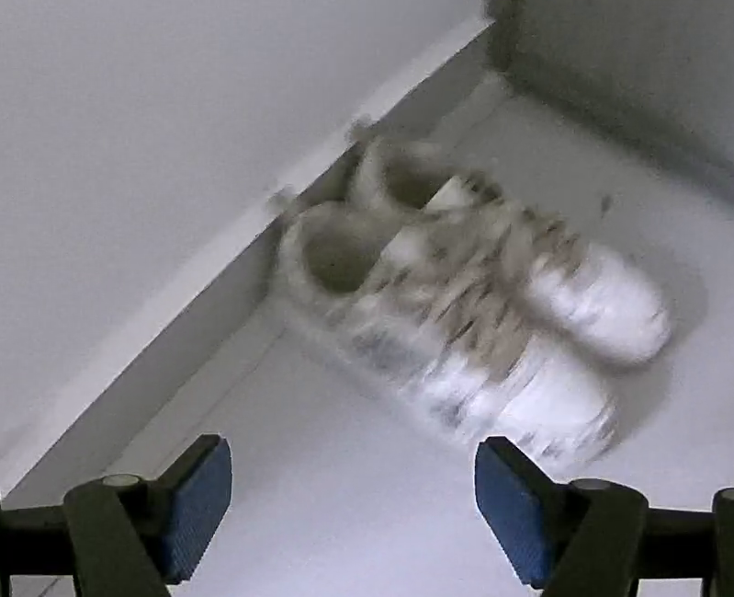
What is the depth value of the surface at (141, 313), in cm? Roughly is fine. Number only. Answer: 53
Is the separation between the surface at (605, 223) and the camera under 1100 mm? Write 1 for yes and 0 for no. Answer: 1
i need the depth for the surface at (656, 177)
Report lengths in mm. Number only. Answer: 656
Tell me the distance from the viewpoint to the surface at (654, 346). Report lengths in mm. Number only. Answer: 553
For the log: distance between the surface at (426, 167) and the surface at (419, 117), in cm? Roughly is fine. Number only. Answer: 9
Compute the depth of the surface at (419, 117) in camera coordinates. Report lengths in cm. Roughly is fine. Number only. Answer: 69
